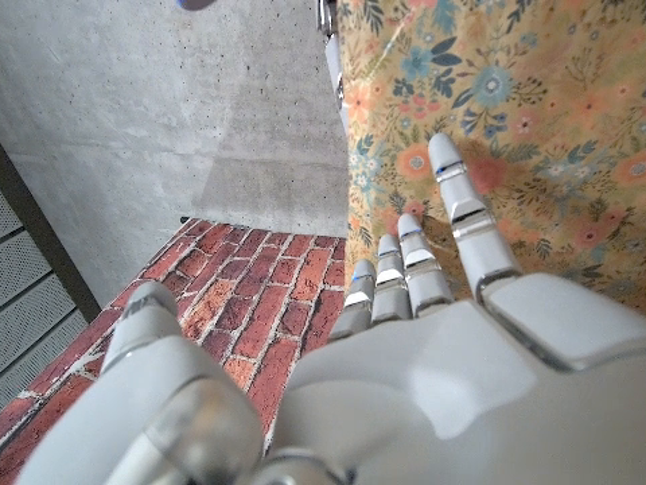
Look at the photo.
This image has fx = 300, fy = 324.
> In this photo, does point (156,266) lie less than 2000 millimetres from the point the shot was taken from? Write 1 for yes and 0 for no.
1
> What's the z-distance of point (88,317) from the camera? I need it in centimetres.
142.6
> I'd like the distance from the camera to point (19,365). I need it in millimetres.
1196
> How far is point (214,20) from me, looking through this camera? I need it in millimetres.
745
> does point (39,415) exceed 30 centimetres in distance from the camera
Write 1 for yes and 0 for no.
1
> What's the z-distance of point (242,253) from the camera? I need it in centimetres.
85.1
